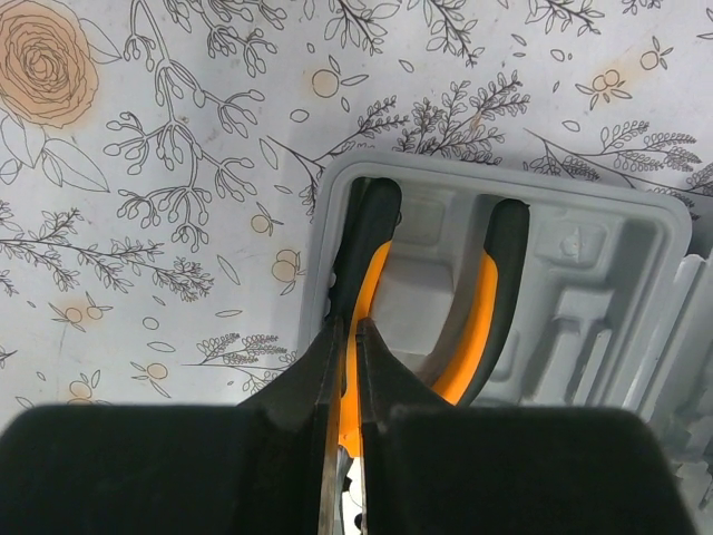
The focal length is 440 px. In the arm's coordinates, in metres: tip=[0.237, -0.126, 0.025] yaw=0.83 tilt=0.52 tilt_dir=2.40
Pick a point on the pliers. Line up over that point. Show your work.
Pliers: at (374, 206)
Where the gripper would land: (349, 299)
Offset right in the image ≈ 0.009 m
Offset up in the image ≈ 0.041 m
Image right, in the arm's axes = (cos(yaw), sin(yaw)) = (cos(0.83), sin(0.83)) = (0.675, 0.738)
Image up, in the arm's axes = (-sin(yaw), cos(yaw)) = (-0.738, 0.675)
Move = offset right · image right + offset up · image up = 0.009 · (0.675, 0.738) + 0.041 · (-0.738, 0.675) = (-0.024, 0.034) m
Target = tip + move = (0.237, -0.126) + (-0.024, 0.034) = (0.213, -0.092) m
Length of the move = √((-0.024)² + 0.034²) = 0.042 m
Lined up already (within 0.02 m)? 0.042 ≥ 0.02, so no
